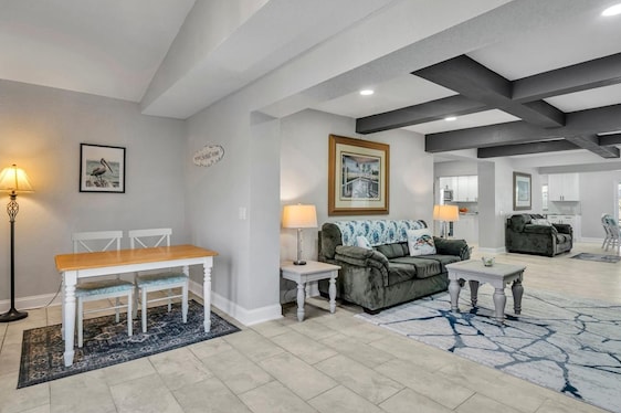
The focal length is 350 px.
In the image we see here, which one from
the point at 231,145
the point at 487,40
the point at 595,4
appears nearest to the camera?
the point at 595,4

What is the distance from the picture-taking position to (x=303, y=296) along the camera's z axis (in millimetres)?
3599

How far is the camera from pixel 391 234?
199 inches

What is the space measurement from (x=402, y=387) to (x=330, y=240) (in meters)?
2.21

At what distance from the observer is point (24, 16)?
9.52 ft

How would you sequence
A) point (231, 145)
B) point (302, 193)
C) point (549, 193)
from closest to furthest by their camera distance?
point (231, 145)
point (302, 193)
point (549, 193)

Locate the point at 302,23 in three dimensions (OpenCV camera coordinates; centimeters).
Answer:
(-5, -114, 213)

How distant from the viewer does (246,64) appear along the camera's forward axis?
2.81 m

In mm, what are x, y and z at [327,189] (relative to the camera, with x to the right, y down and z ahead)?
(232, -239, 4806)

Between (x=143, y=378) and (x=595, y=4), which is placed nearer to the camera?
(x=595, y=4)

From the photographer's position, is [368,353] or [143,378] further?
[368,353]

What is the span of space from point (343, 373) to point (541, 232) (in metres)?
7.70

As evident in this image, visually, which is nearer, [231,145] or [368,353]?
[368,353]

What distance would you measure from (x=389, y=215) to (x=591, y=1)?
4.30m

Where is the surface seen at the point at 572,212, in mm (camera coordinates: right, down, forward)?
(8752, 196, 11858)

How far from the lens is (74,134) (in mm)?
4044

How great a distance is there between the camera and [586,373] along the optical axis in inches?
102

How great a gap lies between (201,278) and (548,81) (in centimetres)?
443

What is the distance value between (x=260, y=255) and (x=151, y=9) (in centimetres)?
250

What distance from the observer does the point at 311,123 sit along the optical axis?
4.63 m

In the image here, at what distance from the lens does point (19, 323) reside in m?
3.38

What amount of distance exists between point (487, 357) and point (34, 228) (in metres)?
4.72

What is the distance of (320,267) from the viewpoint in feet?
12.4
